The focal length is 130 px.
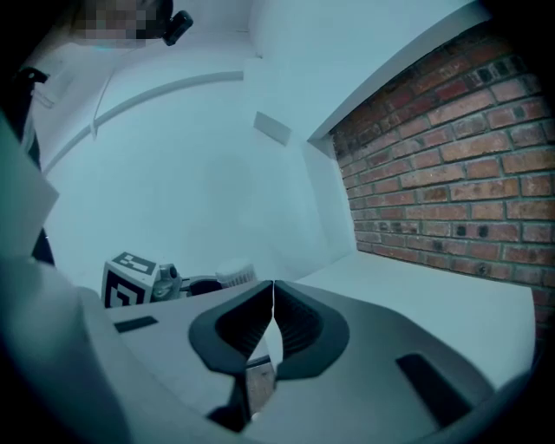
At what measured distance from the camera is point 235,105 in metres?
0.65

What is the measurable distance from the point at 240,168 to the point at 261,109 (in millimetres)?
336

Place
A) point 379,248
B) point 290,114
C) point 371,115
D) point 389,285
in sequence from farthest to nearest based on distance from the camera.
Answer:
point 290,114 > point 379,248 > point 371,115 > point 389,285

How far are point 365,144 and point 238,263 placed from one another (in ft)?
2.11

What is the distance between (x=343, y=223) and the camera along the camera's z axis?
25.89 inches

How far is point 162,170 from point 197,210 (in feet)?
1.01

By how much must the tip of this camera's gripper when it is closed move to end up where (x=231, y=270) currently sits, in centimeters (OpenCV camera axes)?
(-5.2, 1.3, 4.9)

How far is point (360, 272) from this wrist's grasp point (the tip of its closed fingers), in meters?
0.53

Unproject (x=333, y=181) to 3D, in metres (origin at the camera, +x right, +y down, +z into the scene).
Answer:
(0.295, -0.199, 0.645)

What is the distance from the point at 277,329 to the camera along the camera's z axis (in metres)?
0.32

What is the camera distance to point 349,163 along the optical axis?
571 mm

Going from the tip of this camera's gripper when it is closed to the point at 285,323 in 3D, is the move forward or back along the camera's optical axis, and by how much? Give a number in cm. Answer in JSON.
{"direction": "back", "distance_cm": 2.5}

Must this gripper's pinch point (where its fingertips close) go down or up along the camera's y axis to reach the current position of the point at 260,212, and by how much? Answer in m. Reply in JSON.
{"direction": "up", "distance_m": 0.092}

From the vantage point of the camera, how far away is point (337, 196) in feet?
2.13

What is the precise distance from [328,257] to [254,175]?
0.58 meters

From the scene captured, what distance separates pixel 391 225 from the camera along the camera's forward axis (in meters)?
0.45

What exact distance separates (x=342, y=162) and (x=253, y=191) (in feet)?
1.62

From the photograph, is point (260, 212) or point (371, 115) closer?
point (371, 115)

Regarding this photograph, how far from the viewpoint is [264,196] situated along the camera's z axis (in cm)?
69.5

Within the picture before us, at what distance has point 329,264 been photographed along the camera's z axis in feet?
2.08

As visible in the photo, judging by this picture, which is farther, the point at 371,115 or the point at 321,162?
the point at 321,162

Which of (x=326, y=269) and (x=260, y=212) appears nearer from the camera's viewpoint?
(x=326, y=269)

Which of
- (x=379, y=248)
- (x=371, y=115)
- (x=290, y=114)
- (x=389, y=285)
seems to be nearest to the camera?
(x=389, y=285)

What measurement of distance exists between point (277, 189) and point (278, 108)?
447 millimetres

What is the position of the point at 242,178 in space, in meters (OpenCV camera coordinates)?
(-0.186, -0.219, 0.664)

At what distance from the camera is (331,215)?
0.64m

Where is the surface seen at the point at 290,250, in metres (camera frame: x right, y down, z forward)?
(0.077, 0.175, 0.727)
